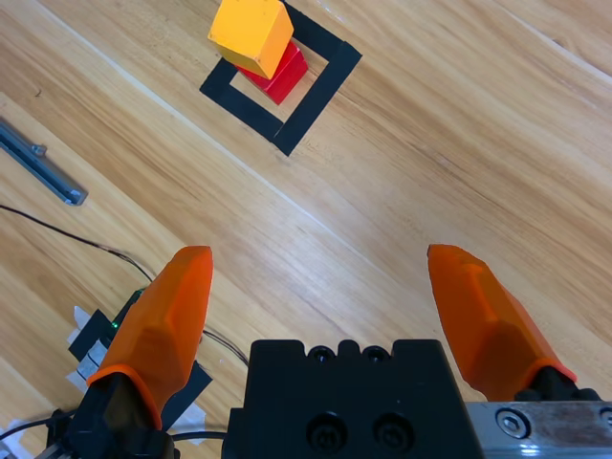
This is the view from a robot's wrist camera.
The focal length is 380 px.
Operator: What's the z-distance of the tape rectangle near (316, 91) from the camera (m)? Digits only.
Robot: 0.31
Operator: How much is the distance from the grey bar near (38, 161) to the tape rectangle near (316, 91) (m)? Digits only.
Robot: 0.27
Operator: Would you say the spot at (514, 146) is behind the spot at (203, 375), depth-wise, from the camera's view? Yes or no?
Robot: No.
